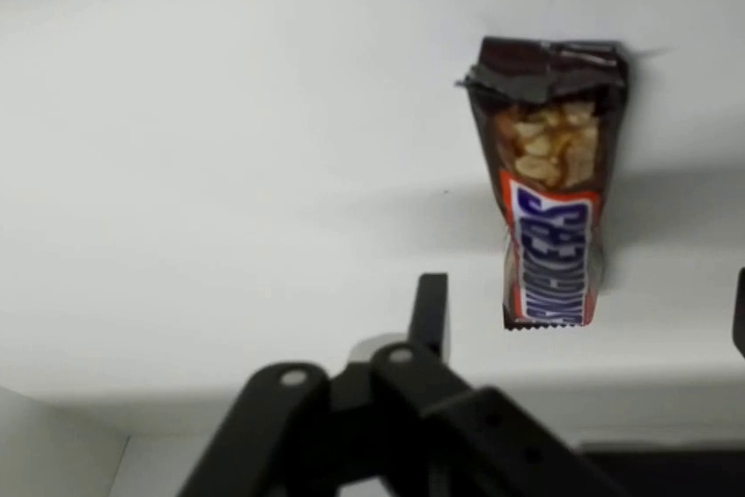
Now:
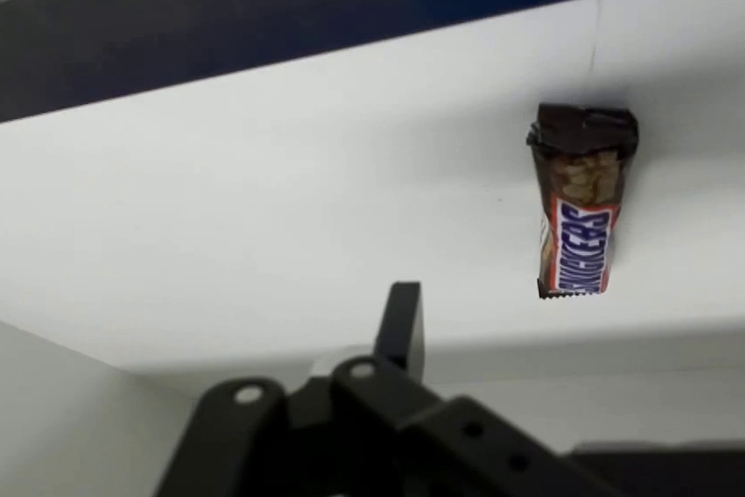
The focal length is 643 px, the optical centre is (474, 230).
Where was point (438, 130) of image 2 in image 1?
[346, 80]
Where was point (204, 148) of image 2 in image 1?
[37, 102]
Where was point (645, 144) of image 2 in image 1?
[640, 110]
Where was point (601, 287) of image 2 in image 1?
[584, 317]
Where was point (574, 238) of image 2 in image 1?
[539, 243]
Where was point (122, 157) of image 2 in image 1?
out of view
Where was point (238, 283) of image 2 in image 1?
[137, 297]
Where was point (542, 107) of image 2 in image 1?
[488, 43]
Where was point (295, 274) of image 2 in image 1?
[204, 288]
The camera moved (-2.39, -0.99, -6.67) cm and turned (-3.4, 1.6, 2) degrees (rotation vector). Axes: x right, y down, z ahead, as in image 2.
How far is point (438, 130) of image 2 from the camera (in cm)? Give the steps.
Same point in image 1: (346, 80)
Lens distortion: small
With the camera's turn undone = (346, 80) rotated by (3.4, -1.6, -2) degrees = (319, 43)
Shift in x = 319 - 438 = -119 px
Pixels from centre = 319 - 474 = -155 px
Depth = (focal length * move right - pixels from centre * move ahead) / shift = (643 * (-2.39) - (-155) * (-6.67)) / (-119) = (-1536.77 - 1033.85) / (-119) = -2570.62 / (-119) = 21.6 cm
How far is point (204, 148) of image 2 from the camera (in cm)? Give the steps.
Same point in image 1: (37, 102)
Lens distortion: small
With the camera's turn undone = (37, 102) rotated by (3.4, -1.6, -2) degrees = (-1, 75)
Shift in x = -1 - 204 = -205 px
Pixels from centre = -1 - 474 = -475 px
Depth = (focal length * move right - pixels from centre * move ahead) / shift = (643 * (-2.39) - (-475) * (-6.67)) / (-205) = (-1536.77 - 3168.25) / (-205) = -4705.02 / (-205) = 23.0 cm
